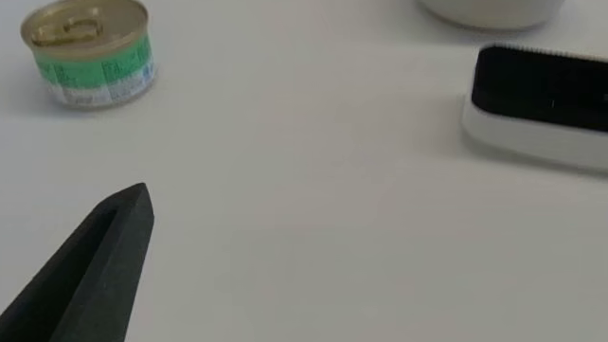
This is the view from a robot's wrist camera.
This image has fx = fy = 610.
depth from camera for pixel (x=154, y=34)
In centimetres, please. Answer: Its depth is about 41.3 centimetres.
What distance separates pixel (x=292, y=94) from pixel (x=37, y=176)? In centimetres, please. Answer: approx 14.3 centimetres
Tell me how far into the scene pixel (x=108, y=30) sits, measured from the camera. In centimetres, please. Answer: Roughly 34.8 centimetres from the viewpoint.
